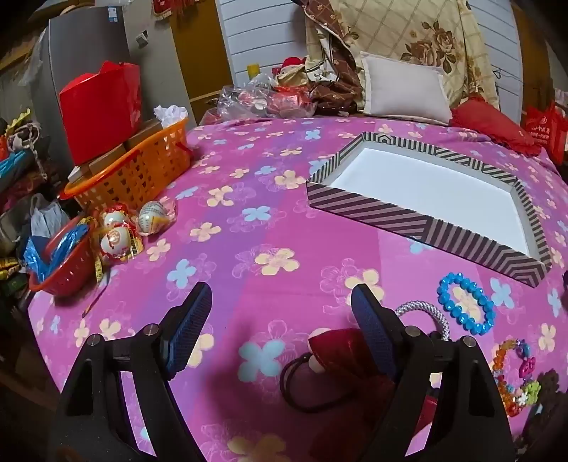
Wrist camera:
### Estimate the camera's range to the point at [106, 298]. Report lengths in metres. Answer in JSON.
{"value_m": 0.21}

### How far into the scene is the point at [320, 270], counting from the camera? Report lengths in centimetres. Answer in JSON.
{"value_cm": 20}

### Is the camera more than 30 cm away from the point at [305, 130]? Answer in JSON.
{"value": true}

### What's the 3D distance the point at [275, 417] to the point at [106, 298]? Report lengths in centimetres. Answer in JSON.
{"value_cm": 25}

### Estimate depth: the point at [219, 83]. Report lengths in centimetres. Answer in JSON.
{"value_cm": 102}

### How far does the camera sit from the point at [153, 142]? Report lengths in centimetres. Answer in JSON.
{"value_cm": 35}

